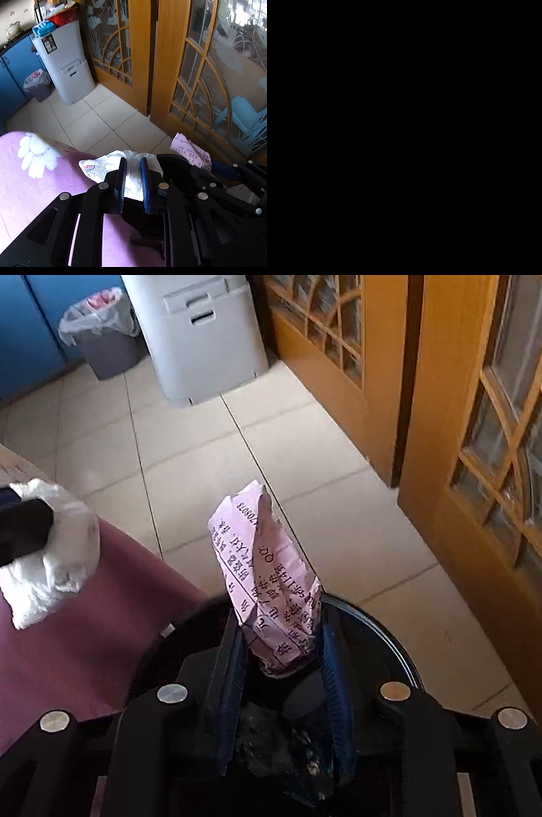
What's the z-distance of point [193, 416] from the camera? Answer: 1.121 meters
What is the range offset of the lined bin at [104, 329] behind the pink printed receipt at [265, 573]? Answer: 1.035 meters
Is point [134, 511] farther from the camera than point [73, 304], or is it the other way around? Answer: point [73, 304]
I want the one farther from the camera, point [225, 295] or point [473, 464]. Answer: point [225, 295]
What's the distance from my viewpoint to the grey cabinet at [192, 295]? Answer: 0.867 meters
